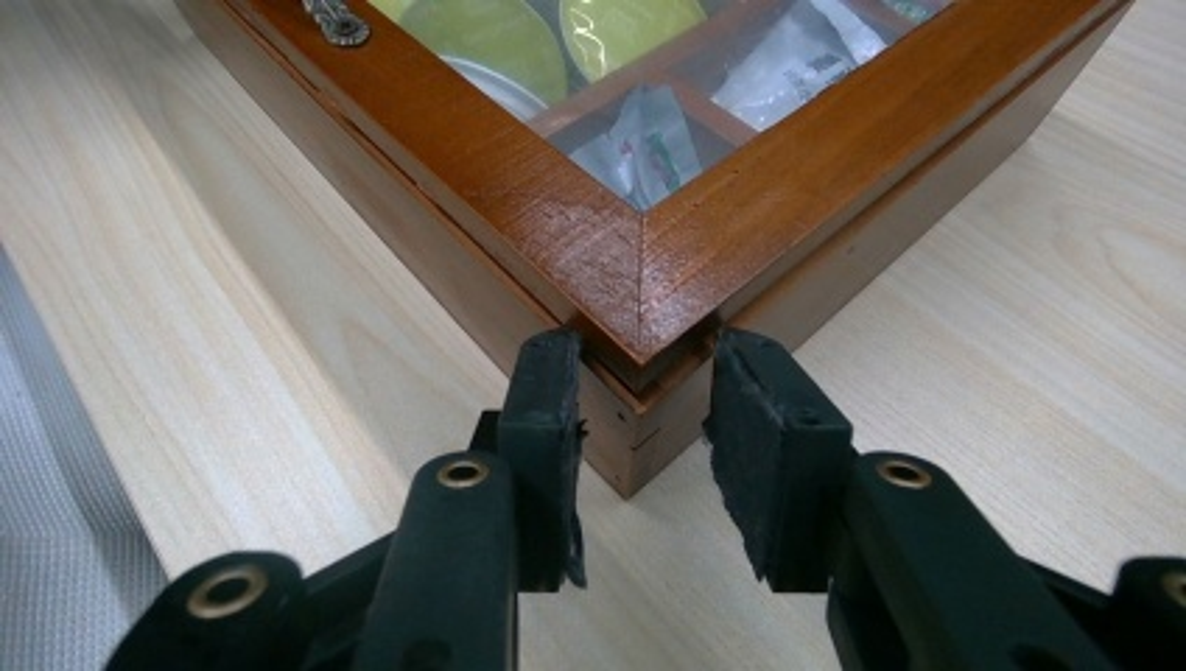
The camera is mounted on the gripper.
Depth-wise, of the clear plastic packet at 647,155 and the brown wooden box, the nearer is the brown wooden box.
